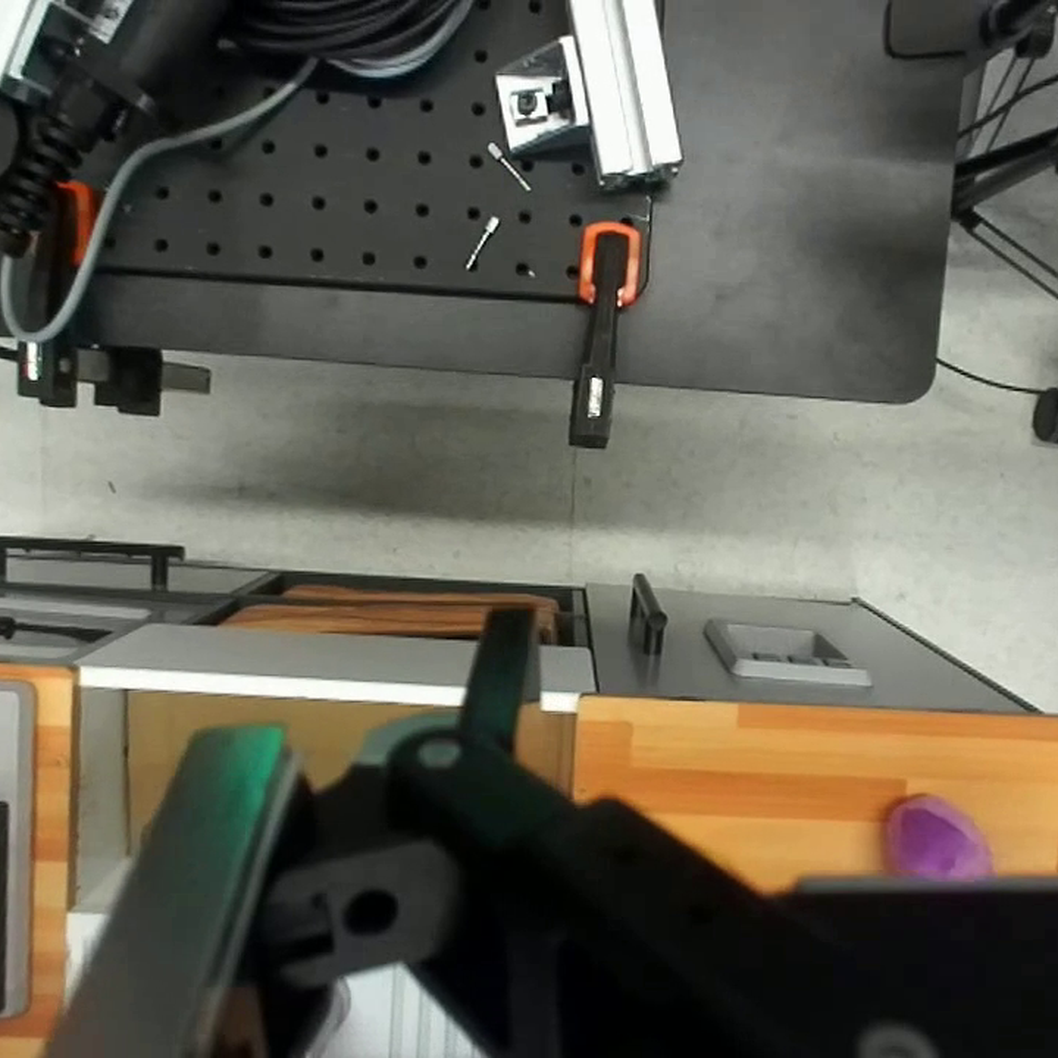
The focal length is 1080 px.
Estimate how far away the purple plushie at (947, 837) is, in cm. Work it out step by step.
Physical size ~ 6.2 cm
Edges: (885, 837), (983, 837)
Size in the image = 983 - 885 = 98 px
Depth = focal length * physical size / size in the image = 1080 * 6.2 / 98 = 68.3 cm
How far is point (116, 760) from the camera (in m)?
0.76
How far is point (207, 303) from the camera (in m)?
0.54
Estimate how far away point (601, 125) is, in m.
0.50
